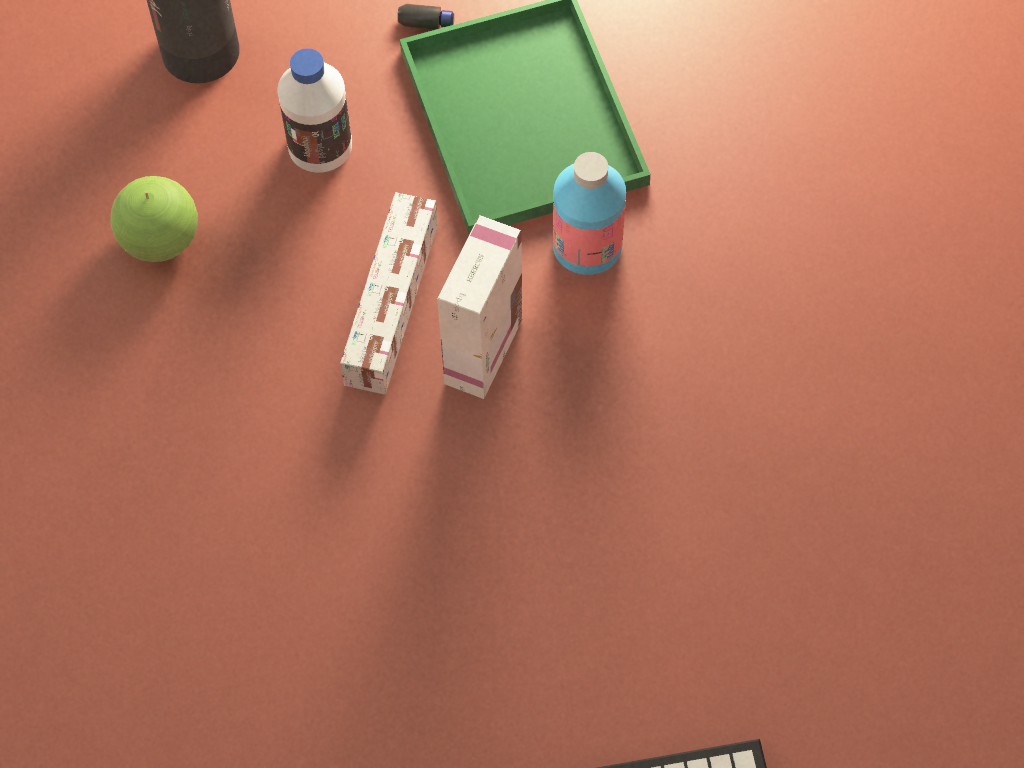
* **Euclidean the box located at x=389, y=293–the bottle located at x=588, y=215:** 0.19 meters
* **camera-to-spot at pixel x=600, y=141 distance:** 2.01 meters
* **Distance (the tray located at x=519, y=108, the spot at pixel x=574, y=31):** 0.10 meters
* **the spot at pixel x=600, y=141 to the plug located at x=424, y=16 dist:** 0.22 meters
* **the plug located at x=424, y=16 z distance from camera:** 2.05 meters
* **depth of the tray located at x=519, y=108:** 2.02 meters
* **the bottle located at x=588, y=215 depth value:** 1.86 meters
